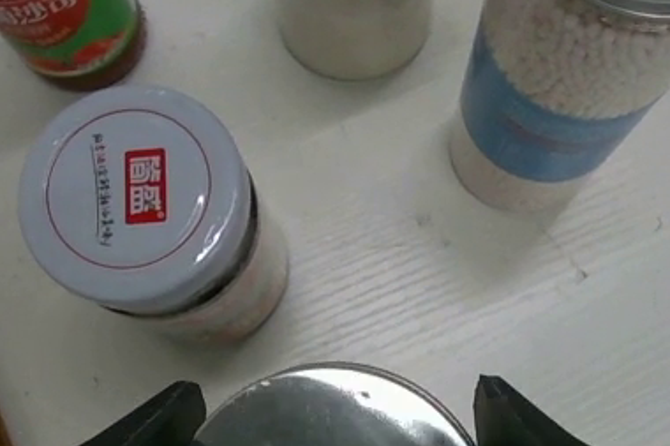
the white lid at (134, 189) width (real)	62 mm
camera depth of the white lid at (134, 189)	185 mm
